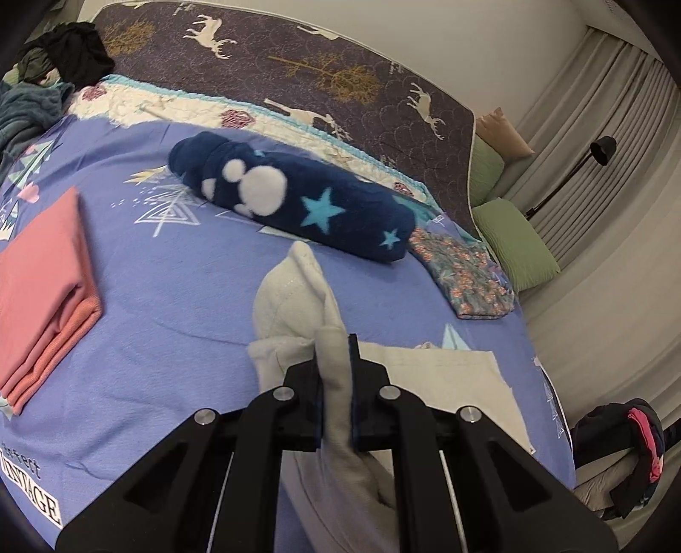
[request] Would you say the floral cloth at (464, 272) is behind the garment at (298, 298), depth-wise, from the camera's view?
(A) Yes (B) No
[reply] (A) Yes
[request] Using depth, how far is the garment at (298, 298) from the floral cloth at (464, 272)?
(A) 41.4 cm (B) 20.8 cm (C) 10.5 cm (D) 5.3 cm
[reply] (A) 41.4 cm
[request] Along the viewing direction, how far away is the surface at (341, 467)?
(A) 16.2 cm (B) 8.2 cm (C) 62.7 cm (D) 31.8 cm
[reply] (B) 8.2 cm
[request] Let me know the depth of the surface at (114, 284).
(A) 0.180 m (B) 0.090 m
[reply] (A) 0.180 m
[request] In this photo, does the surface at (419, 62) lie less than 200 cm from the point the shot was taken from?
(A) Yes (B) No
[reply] (A) Yes
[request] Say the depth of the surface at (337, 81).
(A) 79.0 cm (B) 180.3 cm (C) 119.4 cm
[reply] (A) 79.0 cm
